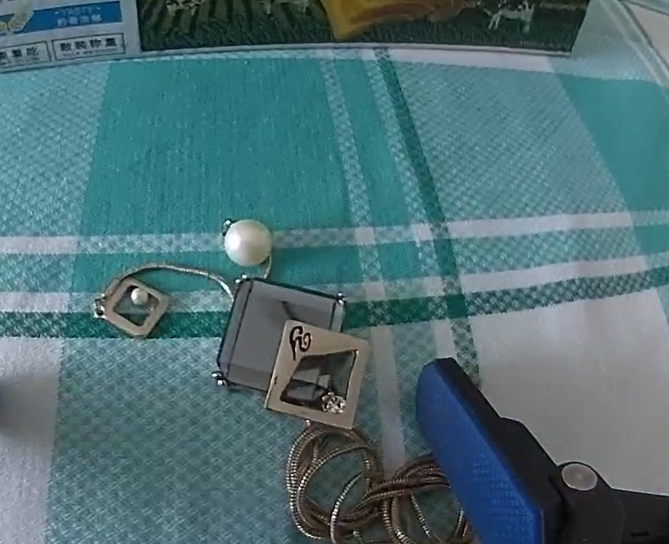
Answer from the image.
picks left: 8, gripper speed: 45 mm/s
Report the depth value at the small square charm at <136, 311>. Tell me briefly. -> Roughly 0.118 metres.
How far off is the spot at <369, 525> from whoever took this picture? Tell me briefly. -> The spot at <369, 525> sits about 0.104 metres away.
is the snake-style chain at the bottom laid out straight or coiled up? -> coiled up in loops
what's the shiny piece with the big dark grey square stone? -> It looks like a pendant on a necklace.
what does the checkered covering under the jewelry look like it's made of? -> It looks like woven fabric.
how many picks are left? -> There are 8 picks left.
